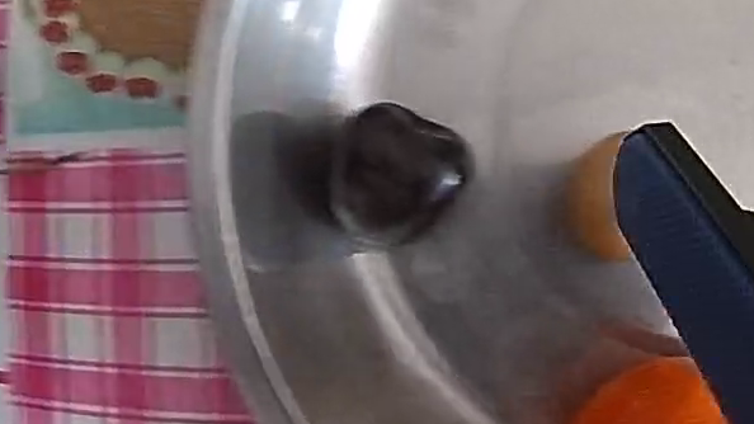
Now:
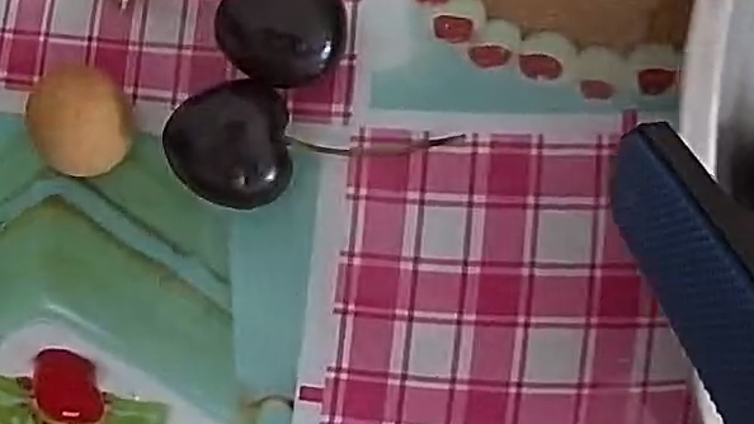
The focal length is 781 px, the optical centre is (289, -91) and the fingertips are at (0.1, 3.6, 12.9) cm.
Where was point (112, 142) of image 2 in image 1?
out of view
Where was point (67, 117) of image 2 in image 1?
out of view
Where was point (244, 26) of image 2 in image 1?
out of view
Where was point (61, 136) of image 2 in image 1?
out of view
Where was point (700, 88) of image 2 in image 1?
[205, 100]
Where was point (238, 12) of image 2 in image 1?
out of view
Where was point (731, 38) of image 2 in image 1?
[250, 49]
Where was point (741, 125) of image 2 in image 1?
[291, 126]
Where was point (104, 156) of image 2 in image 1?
out of view
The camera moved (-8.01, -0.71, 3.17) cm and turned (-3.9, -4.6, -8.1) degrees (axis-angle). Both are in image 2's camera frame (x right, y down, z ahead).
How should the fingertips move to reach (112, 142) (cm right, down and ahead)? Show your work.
In image 1: out of view, so can't triangulate
Depth ≈ 16.2 cm
Right of the camera ≈ -3.9 cm
Down from the camera ≈ 5.1 cm
Offset = (right, down, depth) - fingertips = (-3.9, 5.1, 16.2) - (0.1, 3.6, 12.9) = (-4.0, 1.5, 3.3) cm
Would the fingertips close on that exact spot? no
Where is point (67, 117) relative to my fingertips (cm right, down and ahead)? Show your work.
In image 1: out of view, so can't triangulate
Depth ≈ 16.1 cm
Right of the camera ≈ -4.8 cm
Down from the camera ≈ 4.5 cm
Offset = (right, down, depth) - fingertips = (-4.8, 4.5, 16.1) - (0.1, 3.6, 12.9) = (-4.9, 0.9, 3.2) cm
Would the fingertips close on that exact spot? no
